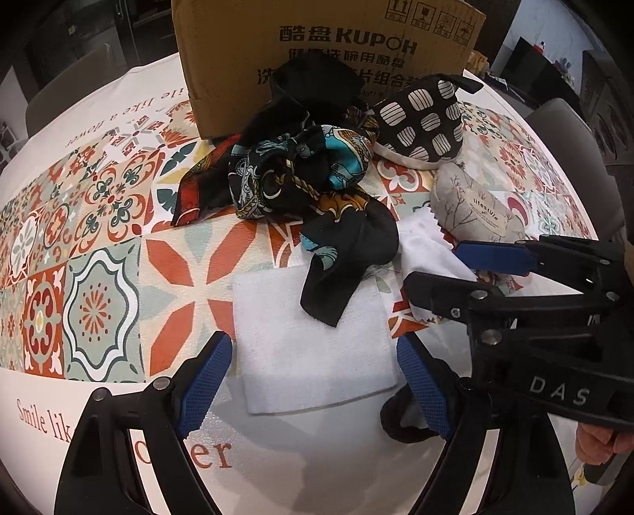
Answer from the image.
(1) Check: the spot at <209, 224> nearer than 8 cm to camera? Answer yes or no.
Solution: no
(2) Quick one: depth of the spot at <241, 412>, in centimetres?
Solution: ~10.9 cm
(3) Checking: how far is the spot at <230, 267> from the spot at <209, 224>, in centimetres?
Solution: ~3.6 cm
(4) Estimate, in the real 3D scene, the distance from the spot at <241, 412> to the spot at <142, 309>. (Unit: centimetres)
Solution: ~8.7 cm
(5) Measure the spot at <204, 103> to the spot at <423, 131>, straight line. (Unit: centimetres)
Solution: ~17.0 cm
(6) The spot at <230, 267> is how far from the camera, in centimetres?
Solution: ~13.9 cm
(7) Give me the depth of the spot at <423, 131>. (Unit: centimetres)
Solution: ~15.8 cm
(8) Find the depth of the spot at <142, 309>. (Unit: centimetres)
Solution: ~12.4 cm
